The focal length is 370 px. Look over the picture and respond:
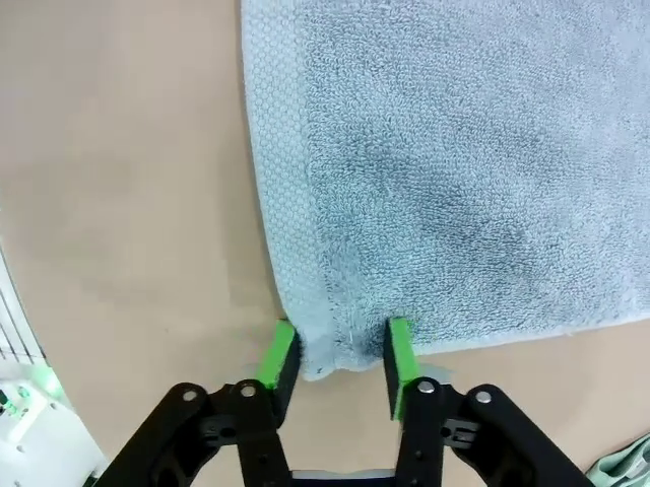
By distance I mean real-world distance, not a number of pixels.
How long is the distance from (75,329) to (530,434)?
19.1cm

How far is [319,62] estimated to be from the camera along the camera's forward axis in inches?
4.33

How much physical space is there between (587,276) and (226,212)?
17.0cm

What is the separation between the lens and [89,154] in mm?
116

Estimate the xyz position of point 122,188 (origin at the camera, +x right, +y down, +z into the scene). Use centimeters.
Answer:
(-7.7, -2.4, 12.3)

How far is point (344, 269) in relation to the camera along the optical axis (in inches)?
5.55

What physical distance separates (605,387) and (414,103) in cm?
23.3

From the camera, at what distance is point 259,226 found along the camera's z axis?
13.2 cm

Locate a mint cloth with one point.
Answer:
(630, 469)

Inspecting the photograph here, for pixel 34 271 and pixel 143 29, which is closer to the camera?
pixel 143 29

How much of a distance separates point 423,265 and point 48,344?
192 mm

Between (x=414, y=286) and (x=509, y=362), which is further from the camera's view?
(x=509, y=362)

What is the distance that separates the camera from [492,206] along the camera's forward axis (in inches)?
5.25

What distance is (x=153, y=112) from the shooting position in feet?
0.370

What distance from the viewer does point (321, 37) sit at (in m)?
0.106

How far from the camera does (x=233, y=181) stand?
125mm

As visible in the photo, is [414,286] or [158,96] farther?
[414,286]

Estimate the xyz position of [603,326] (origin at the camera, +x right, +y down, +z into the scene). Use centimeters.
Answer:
(16.0, 4.4, 16.6)
